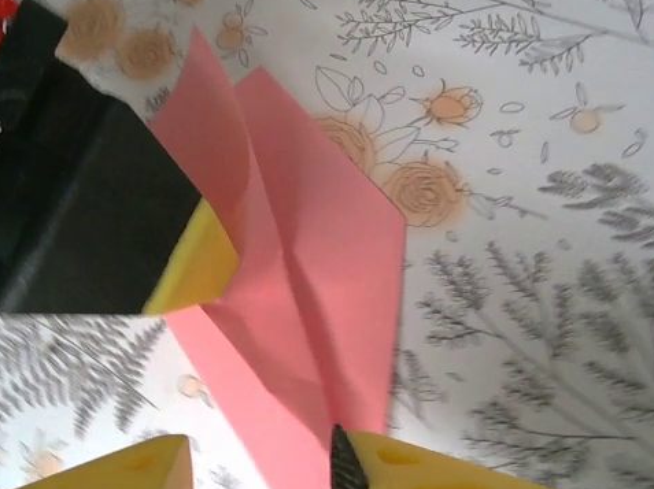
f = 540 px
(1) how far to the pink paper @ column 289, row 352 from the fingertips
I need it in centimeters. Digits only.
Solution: 10.7
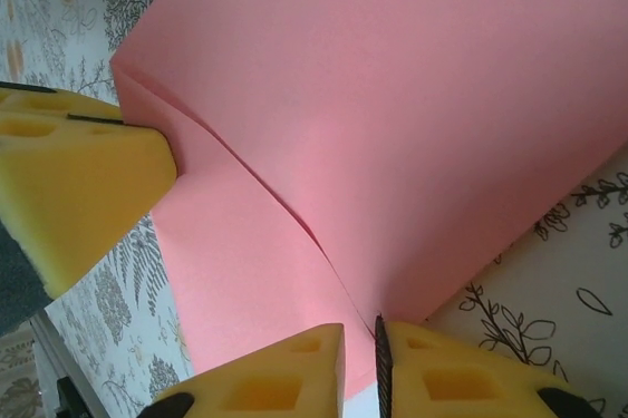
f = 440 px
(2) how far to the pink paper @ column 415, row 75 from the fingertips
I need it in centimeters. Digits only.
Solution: 5.6
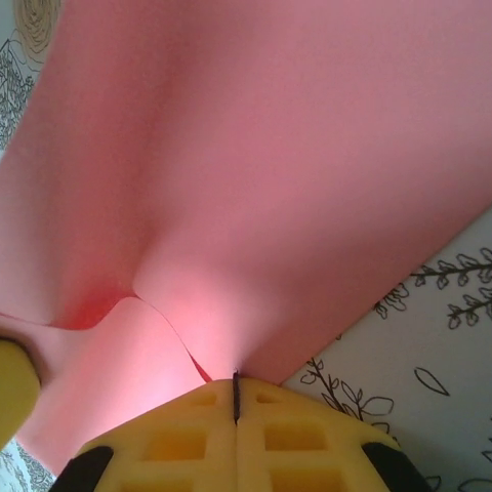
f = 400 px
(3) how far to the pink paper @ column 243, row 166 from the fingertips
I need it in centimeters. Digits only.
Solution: 5.3
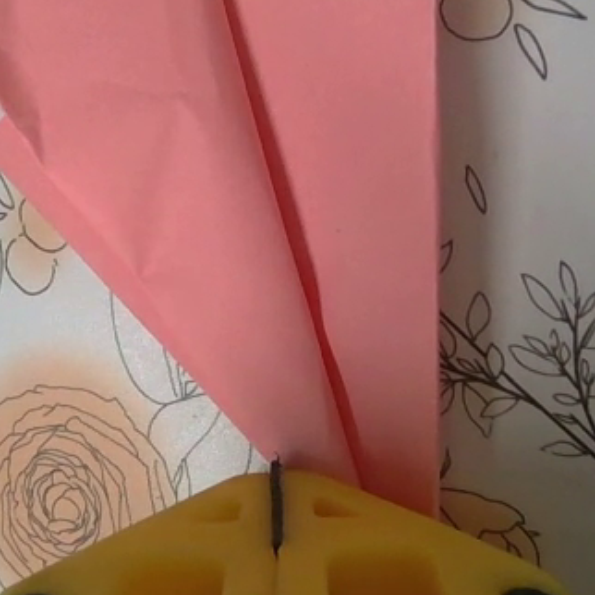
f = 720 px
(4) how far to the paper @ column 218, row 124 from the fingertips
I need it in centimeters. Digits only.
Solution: 5.0
